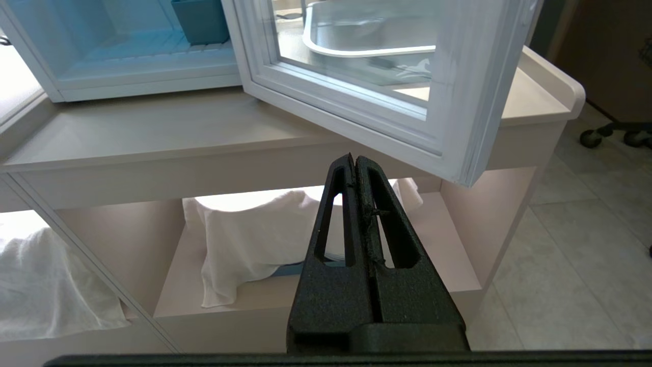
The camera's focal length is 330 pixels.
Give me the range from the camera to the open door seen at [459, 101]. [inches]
11 inches.

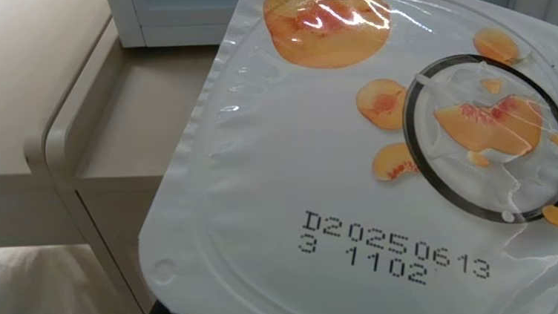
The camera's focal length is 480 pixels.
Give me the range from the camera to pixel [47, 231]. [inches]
17 inches.

